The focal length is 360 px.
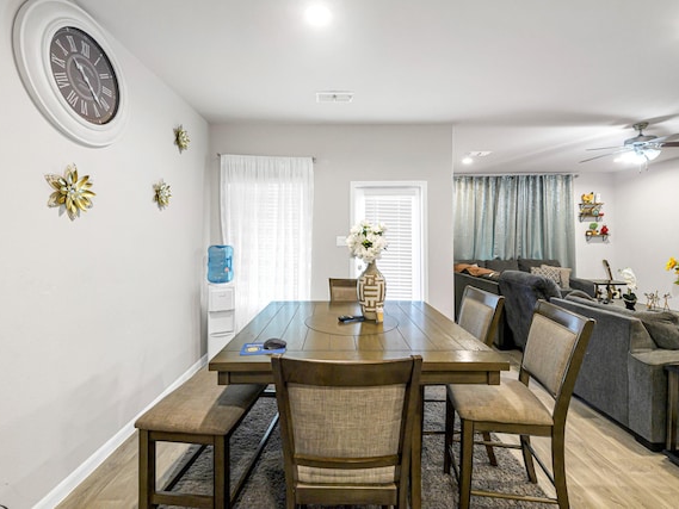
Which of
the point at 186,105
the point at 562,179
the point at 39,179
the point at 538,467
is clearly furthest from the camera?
the point at 562,179

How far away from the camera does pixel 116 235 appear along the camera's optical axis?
2.24 metres

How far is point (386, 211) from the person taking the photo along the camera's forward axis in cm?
406

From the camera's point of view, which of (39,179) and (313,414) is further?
(39,179)

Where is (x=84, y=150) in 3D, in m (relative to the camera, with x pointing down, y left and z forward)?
(-0.58, 1.42, 1.94)

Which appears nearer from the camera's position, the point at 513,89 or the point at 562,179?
the point at 513,89

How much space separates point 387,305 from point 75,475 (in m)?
2.08

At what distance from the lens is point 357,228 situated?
6.70 feet

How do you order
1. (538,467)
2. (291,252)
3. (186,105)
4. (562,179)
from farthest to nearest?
(562,179), (291,252), (186,105), (538,467)

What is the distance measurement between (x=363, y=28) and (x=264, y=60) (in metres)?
0.78

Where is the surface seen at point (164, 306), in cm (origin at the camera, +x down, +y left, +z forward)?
(43, 144, 288)

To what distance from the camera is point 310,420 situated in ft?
3.69

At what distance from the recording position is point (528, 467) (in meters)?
1.94

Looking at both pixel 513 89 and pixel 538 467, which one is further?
pixel 513 89

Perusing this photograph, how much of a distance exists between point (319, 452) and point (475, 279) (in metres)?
4.35

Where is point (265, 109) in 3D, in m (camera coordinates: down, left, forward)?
(-1.41, 0.73, 3.46)

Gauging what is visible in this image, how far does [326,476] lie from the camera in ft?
3.95

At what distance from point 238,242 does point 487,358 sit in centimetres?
297

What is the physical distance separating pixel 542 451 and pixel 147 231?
3.06m

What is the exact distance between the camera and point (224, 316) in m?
3.50

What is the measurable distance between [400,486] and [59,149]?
215cm

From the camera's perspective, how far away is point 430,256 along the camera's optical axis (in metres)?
4.01

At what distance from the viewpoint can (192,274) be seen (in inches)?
138
